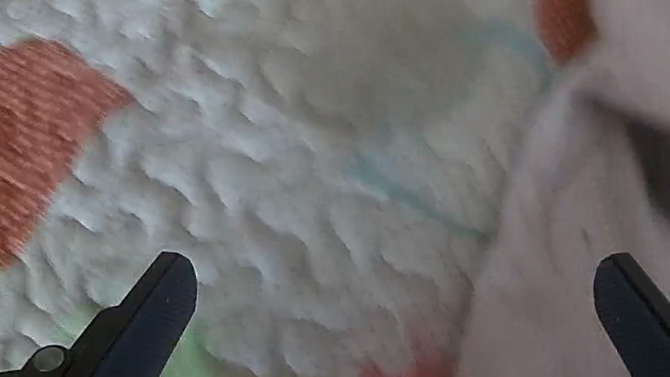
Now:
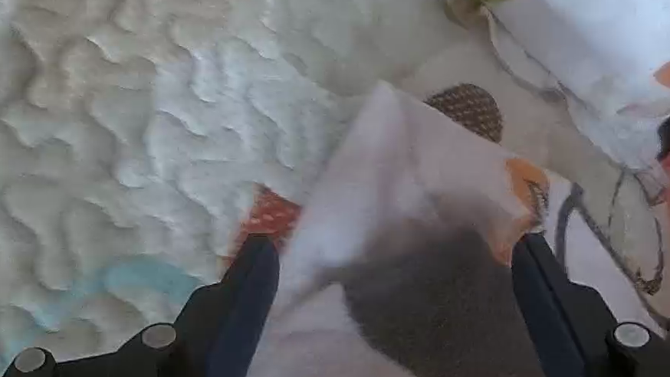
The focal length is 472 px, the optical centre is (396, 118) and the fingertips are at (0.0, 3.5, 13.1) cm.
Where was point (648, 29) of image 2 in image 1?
out of view
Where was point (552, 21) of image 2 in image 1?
out of view
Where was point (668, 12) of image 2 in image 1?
out of view
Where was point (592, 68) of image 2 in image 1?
out of view
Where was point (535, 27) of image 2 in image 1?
out of view
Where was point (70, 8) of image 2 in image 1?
out of view
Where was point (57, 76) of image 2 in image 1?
out of view
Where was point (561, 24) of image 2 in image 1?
out of view
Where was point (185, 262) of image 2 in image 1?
[509, 23]
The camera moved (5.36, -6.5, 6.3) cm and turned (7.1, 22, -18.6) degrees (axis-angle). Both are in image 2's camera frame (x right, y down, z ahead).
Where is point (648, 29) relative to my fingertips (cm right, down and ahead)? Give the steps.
Same point in image 1: out of view, so can't triangulate
Estimated depth ~ 27.9 cm
Right of the camera ~ 16.8 cm
Down from the camera ~ -6.0 cm
From the fingertips = (right, down, depth) - fingertips = (16.8, -6.0, 27.9) - (0.0, 3.5, 13.1) = (16.8, -9.5, 14.8) cm
If I closed now, would that point be between the fingertips? no
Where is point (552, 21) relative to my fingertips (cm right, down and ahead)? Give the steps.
Same point in image 1: out of view, so can't triangulate
Estimated depth ~ 29.0 cm
Right of the camera ~ 10.1 cm
Down from the camera ~ -6.3 cm
From the fingertips = (right, down, depth) - fingertips = (10.1, -6.3, 29.0) - (0.0, 3.5, 13.1) = (10.1, -9.8, 15.9) cm
If I closed now, would that point be between the fingertips? no
